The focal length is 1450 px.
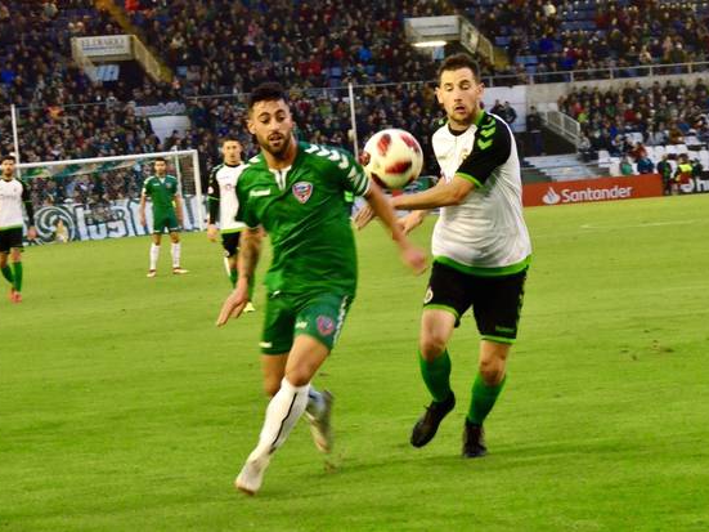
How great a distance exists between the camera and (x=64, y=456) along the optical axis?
9.37m

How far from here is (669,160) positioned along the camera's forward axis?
178 ft

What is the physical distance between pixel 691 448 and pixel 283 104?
2993 mm

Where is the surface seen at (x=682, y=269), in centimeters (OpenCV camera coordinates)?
(488, 6, 2157)

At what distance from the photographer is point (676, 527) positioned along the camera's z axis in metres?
6.25

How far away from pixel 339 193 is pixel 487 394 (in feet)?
4.90

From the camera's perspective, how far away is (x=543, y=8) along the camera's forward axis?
209 feet

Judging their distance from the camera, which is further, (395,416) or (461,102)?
(395,416)

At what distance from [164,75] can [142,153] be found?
1002 cm

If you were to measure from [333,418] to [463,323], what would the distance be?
21.0ft

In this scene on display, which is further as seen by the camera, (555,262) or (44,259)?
(44,259)

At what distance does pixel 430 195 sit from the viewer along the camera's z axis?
843cm

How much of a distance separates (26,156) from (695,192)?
2390cm

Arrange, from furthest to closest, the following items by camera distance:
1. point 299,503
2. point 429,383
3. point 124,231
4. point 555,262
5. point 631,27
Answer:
point 631,27 → point 124,231 → point 555,262 → point 429,383 → point 299,503

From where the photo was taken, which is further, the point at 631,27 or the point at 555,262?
the point at 631,27

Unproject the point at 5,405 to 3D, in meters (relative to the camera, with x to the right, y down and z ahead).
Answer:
(-2.91, 1.16, 12.15)

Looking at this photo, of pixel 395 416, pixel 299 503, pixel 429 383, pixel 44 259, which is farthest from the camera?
pixel 44 259

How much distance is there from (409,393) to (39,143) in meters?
41.0

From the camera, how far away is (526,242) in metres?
8.81

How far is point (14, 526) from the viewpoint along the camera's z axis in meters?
7.14

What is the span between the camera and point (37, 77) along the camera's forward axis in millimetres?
55330

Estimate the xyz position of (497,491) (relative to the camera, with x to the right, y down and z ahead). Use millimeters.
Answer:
(724, 1141, 7355)

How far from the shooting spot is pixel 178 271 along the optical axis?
97.6 feet
